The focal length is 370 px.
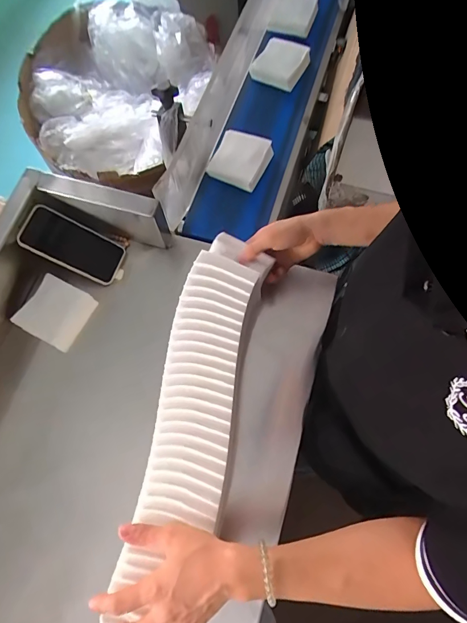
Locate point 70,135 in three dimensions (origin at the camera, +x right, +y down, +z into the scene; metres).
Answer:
(-0.441, -0.476, 0.999)

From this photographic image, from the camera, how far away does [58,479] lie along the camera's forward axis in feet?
1.74

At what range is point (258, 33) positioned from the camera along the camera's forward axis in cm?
74.5

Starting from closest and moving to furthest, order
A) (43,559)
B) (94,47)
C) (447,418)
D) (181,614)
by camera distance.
(447,418) < (181,614) < (43,559) < (94,47)

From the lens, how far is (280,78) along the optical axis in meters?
0.72

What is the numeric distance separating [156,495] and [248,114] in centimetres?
67.0

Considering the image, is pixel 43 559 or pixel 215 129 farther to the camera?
pixel 215 129

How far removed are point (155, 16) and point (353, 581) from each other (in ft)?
4.10

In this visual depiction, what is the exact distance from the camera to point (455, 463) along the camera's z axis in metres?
0.24

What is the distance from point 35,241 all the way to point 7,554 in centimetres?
43.0

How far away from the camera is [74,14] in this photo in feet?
3.03

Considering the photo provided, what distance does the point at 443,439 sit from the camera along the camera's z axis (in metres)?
0.25

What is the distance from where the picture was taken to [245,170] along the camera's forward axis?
2.119 ft

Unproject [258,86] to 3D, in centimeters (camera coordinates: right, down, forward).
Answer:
(4.9, -44.4, 73.1)

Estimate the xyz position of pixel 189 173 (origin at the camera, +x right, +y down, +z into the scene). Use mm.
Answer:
(-74, -235, 631)

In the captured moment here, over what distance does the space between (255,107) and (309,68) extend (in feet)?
0.47

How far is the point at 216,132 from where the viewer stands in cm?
68.0

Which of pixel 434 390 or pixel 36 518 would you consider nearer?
pixel 434 390

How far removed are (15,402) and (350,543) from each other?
53.6 cm

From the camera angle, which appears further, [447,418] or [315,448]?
[315,448]

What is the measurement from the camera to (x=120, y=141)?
1.04 meters

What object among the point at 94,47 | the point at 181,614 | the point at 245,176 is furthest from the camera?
the point at 94,47

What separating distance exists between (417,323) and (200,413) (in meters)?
0.28
